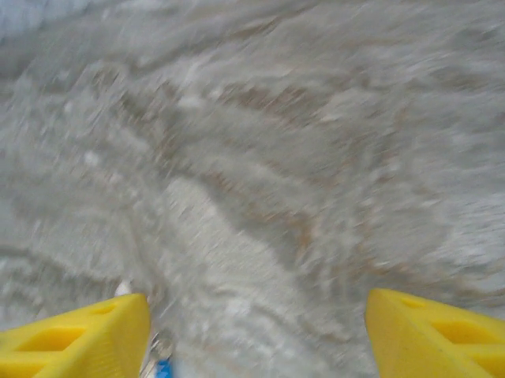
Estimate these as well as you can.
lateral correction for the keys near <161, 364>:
left
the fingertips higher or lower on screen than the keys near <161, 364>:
higher
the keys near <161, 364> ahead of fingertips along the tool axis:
4.6 in
